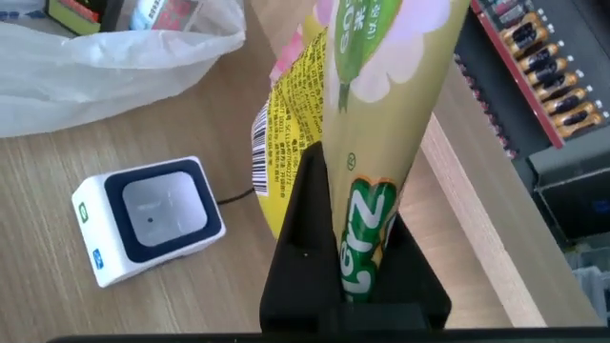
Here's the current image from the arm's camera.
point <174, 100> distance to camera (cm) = 40.5
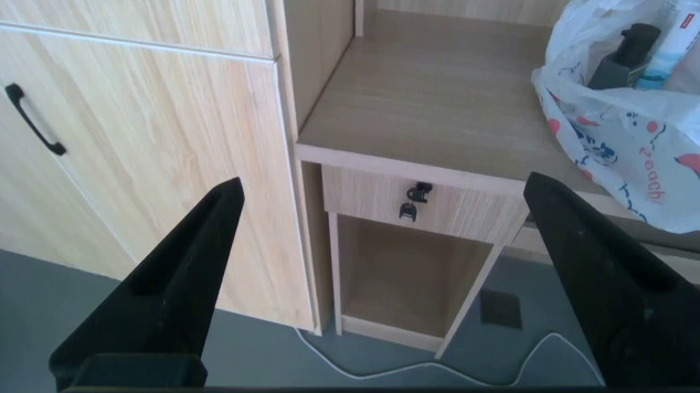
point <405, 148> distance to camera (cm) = 48.3
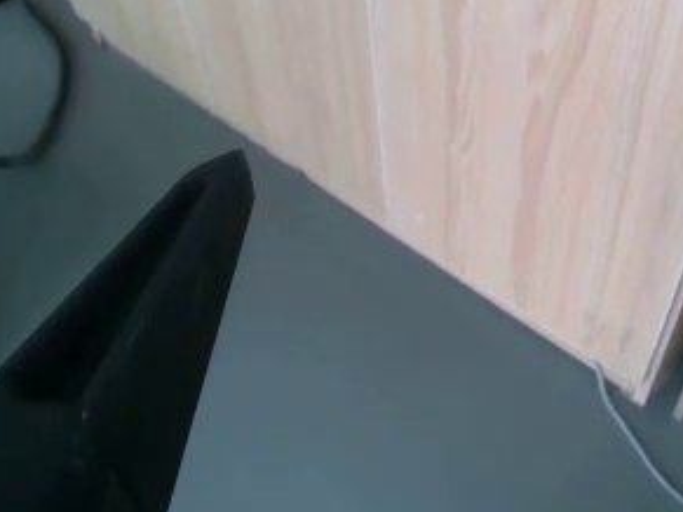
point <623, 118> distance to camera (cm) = 71.1
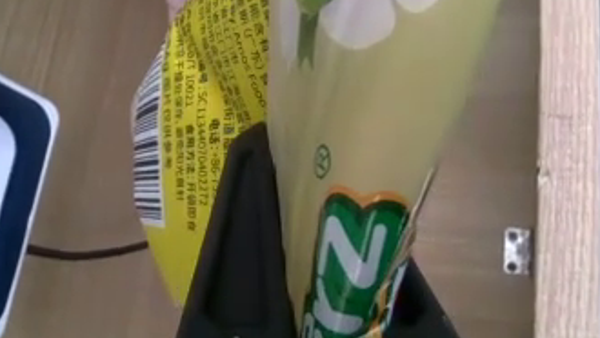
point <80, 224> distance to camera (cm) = 29.7
